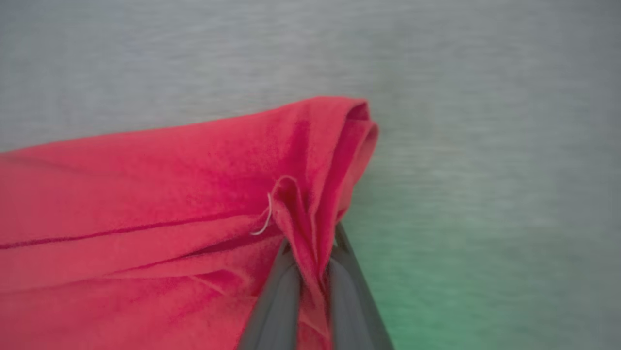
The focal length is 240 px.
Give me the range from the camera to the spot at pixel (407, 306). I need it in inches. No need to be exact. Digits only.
4

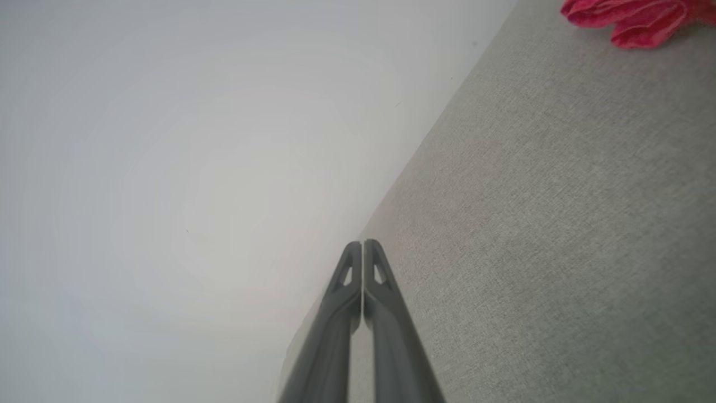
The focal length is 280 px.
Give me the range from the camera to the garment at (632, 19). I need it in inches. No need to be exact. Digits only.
6

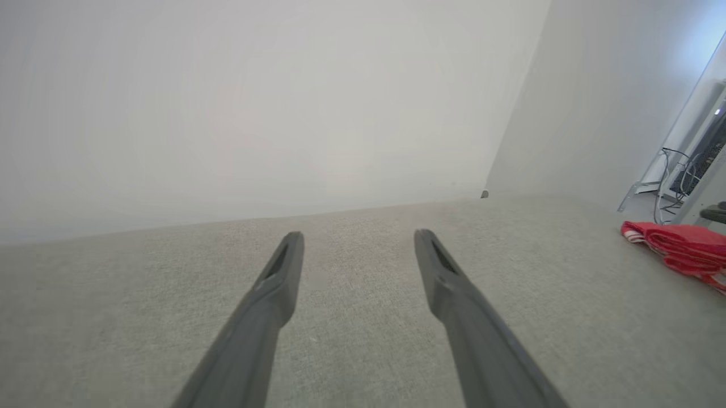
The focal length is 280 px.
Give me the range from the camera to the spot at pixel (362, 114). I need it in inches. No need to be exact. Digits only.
20

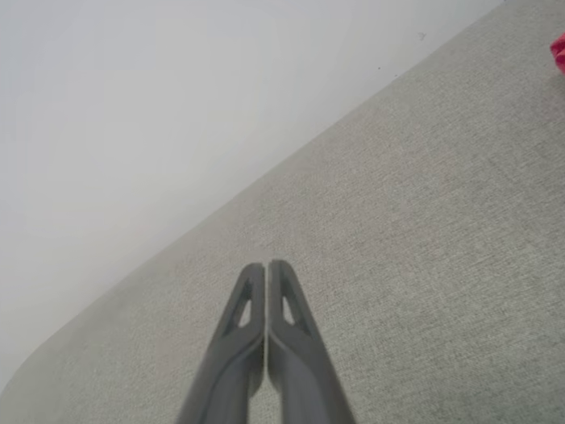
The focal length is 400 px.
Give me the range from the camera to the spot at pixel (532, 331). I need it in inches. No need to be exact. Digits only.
7

